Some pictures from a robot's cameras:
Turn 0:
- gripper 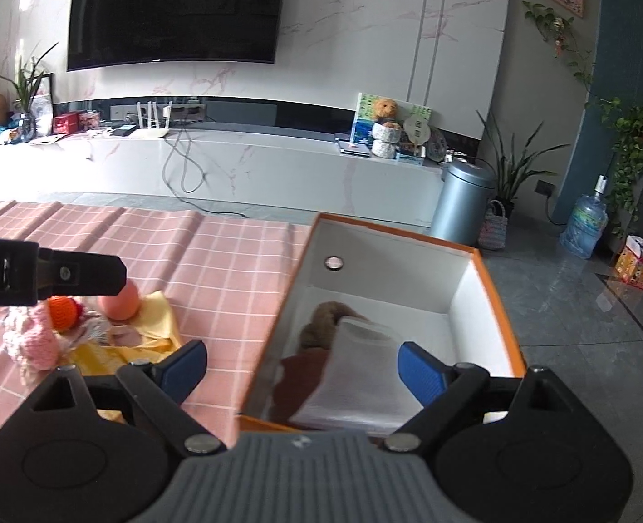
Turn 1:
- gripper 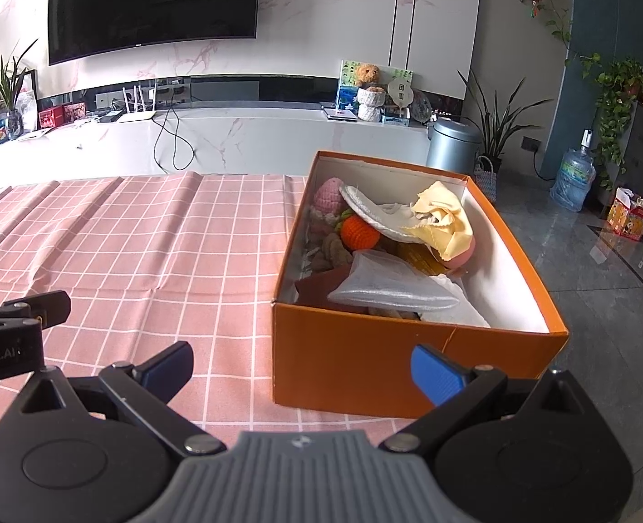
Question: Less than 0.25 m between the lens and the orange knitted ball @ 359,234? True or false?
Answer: false

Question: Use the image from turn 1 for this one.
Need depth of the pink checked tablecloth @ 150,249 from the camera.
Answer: approx. 0.41 m

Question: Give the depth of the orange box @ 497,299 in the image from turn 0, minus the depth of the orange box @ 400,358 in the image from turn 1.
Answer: 0.10 m

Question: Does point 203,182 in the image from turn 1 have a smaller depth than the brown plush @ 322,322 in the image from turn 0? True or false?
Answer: false

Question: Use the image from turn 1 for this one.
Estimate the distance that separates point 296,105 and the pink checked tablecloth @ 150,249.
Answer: approx. 1.52 m

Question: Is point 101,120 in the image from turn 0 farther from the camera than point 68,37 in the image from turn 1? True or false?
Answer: true

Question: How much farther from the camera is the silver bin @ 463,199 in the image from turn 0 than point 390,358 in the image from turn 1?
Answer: 1.21 m

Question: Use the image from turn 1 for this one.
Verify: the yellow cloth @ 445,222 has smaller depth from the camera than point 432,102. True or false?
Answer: true

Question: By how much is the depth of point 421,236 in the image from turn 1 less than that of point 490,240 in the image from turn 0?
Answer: 1.27 m

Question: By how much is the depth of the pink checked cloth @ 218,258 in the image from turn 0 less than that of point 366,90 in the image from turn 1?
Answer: 1.03 m

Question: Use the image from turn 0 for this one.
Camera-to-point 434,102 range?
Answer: approx. 1.63 m

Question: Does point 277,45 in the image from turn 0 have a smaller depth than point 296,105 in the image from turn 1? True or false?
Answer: true

